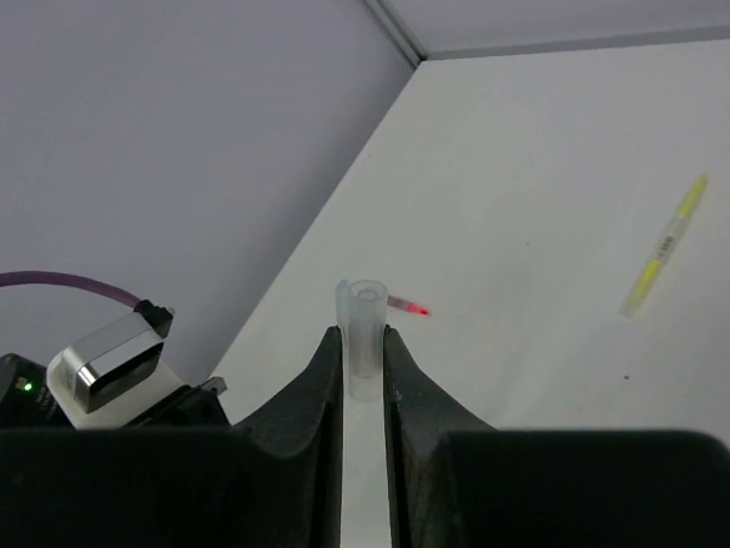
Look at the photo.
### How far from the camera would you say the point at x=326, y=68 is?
Roughly 0.795m.

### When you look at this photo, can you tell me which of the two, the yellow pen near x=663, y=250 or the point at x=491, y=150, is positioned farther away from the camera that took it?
The point at x=491, y=150.

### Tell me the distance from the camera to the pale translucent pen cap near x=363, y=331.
Roughly 0.153m.

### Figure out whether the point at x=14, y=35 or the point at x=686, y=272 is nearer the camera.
The point at x=686, y=272.

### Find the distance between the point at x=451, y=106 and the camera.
Roughly 0.716m.

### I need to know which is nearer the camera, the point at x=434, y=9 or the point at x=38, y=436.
The point at x=38, y=436.

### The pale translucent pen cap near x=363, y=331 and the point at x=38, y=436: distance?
Roughly 0.119m.

